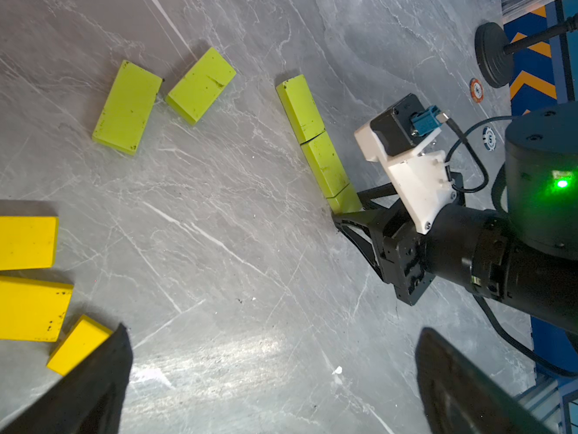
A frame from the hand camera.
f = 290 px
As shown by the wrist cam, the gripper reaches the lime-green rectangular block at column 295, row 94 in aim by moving up.
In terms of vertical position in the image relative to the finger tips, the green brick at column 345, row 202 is further up.
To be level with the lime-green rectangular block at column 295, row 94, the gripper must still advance 236 mm.
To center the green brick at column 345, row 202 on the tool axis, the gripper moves 74 mm right and 74 mm down.
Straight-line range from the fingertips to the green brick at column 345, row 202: 232 mm.
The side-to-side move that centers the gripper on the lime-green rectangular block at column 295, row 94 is 20 mm right.
